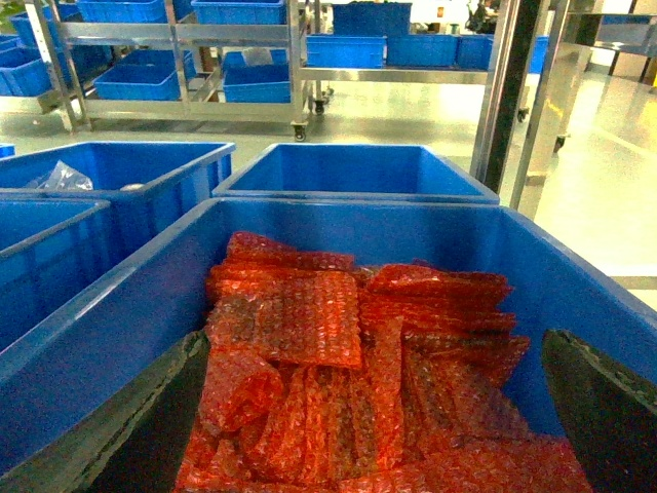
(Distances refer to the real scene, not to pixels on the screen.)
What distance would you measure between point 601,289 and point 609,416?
0.24 m

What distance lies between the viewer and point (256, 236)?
1.477 ft

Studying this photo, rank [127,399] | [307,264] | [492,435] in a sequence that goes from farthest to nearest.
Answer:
[307,264]
[492,435]
[127,399]

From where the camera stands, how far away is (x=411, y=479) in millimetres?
219

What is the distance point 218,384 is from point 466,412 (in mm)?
182

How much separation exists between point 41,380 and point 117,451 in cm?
17.9

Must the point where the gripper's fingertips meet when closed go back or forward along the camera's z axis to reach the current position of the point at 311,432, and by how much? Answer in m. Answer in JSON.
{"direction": "forward", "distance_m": 0.158}

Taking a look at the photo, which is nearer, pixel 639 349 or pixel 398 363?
pixel 639 349

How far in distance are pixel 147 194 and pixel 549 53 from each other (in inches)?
25.04

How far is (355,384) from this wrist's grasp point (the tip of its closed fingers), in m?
0.22

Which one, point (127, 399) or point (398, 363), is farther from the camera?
point (398, 363)

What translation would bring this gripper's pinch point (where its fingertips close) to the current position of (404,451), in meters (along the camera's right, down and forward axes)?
(0.034, 0.098, 0.154)

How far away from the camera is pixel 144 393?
0.07 meters

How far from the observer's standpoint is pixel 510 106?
698mm

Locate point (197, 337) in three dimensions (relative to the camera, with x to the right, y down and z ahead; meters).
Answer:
(-0.031, 0.018, 0.093)

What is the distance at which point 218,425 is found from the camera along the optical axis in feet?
0.83

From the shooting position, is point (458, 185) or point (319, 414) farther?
point (458, 185)

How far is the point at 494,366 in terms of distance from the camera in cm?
37.1

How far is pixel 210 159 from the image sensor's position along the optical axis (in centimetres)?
77.0

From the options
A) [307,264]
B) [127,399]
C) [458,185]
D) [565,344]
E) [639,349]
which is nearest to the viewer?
[127,399]

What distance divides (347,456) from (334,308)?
0.456 ft

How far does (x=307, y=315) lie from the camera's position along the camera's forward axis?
361 mm

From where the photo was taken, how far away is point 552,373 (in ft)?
0.32

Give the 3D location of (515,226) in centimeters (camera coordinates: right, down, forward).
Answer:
(18.6, -3.1, 42.3)

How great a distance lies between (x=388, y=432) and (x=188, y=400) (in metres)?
0.20

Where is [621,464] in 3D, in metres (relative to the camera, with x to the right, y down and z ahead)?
(0.054, 0.039, 0.078)

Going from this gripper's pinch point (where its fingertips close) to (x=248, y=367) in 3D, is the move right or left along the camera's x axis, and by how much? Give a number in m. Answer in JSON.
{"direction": "left", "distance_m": 0.069}
